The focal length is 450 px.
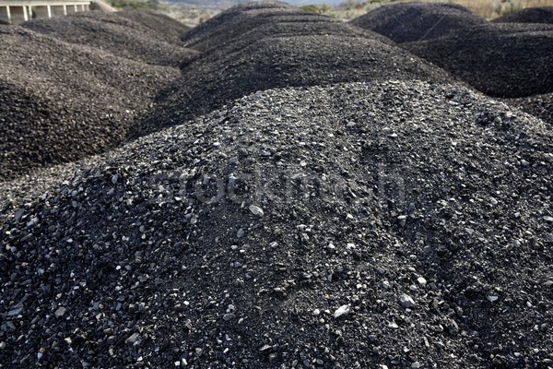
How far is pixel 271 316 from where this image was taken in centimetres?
272

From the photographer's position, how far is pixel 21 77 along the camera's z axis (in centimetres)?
675

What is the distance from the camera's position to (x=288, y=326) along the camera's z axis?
8.79ft

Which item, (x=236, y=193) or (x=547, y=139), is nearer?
(x=236, y=193)

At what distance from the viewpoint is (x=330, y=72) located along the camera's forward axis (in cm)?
674

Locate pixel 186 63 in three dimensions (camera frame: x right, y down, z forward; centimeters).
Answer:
(-202, -273, 1009)

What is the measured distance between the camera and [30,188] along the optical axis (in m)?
4.54

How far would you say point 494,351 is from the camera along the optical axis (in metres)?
2.72

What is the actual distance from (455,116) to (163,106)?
170 inches

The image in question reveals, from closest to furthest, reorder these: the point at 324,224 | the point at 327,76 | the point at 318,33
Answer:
the point at 324,224 → the point at 327,76 → the point at 318,33

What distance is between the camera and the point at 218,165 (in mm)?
3730

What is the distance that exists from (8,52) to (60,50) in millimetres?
934

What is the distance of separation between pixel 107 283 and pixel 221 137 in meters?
1.66

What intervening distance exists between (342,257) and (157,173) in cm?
175

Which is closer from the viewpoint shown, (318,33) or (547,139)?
(547,139)

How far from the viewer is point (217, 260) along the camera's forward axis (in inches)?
121

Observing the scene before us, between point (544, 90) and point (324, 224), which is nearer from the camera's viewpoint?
point (324, 224)

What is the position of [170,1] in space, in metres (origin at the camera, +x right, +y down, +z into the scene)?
(-17.01, -29.49, 72.19)

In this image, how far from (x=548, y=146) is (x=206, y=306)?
354cm

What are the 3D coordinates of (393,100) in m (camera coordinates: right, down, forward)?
(1.30, -0.94, 4.98)

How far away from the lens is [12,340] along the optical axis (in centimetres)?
299

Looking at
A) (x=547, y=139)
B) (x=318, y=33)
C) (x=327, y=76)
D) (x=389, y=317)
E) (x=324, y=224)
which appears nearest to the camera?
(x=389, y=317)

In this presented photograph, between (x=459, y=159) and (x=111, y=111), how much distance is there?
5067mm
